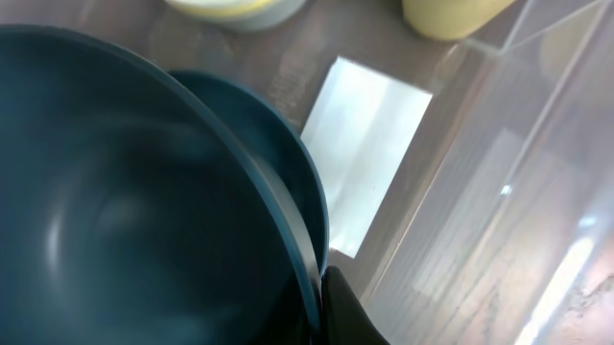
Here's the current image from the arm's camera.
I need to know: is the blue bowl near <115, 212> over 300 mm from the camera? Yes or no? no
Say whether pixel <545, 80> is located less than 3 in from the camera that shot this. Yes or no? no
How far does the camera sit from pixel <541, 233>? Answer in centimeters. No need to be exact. 20
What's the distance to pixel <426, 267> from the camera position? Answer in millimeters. 217
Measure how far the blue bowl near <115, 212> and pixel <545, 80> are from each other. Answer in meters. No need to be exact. 0.26
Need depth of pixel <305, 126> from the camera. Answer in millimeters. 229
